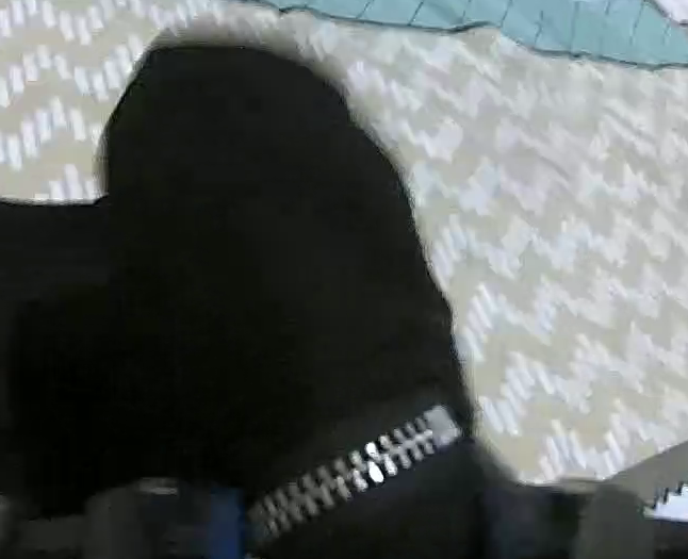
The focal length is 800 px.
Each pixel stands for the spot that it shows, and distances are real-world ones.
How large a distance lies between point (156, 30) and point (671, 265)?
0.308 m

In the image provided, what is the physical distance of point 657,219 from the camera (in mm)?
452

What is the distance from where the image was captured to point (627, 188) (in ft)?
1.493

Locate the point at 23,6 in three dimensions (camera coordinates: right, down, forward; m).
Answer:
(-0.143, -0.121, 0.319)

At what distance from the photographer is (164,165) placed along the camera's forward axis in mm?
169

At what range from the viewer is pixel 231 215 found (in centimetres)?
16.6

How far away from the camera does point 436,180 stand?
0.376 m

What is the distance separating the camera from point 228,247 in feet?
0.535

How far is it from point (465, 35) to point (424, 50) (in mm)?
45

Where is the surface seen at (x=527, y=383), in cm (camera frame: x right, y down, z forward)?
(7.8, 4.4, 33.0)

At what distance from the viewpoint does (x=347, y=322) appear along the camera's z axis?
0.159 m

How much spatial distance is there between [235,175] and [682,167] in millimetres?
423

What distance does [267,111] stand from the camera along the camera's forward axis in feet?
0.596

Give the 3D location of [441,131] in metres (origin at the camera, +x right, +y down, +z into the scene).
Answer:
(0.050, -0.076, 0.401)

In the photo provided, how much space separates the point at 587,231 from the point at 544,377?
10.9cm

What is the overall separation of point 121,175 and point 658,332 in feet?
1.024

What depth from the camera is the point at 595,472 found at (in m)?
0.320
